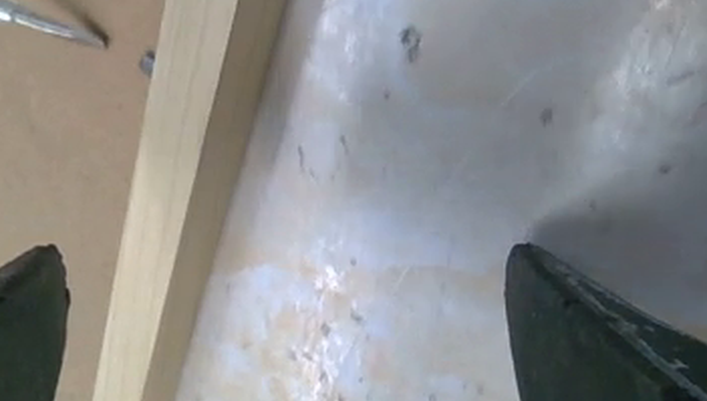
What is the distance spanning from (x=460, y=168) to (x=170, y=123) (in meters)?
0.06

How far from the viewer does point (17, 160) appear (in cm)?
22.0

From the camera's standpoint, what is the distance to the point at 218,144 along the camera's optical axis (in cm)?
17.2

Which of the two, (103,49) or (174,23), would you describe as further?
(103,49)

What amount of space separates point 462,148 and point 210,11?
50 millimetres

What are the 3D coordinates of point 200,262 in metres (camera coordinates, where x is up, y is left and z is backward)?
(-0.014, 0.035, -0.199)

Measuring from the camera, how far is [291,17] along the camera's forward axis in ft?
0.52

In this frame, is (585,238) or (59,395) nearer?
(585,238)

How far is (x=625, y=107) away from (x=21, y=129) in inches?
5.81

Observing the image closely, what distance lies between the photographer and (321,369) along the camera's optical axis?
19.8 centimetres

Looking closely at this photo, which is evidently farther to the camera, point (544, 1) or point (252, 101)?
point (252, 101)

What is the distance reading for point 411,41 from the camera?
14.7 cm

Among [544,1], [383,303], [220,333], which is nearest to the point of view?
[544,1]

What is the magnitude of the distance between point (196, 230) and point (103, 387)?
71 millimetres

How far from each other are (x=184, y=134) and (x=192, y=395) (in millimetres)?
92

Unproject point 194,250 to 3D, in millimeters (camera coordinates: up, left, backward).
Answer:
(-11, 35, -193)

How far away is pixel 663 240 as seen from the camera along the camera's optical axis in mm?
138

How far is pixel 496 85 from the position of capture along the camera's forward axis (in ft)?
0.47

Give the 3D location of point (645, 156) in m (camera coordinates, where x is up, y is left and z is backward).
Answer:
(0.007, -0.044, -0.133)

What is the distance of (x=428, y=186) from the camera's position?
15.9 centimetres

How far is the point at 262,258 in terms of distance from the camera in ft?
0.63

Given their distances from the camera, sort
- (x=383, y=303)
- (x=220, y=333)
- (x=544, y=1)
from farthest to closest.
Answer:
1. (x=220, y=333)
2. (x=383, y=303)
3. (x=544, y=1)

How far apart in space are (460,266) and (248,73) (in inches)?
2.10
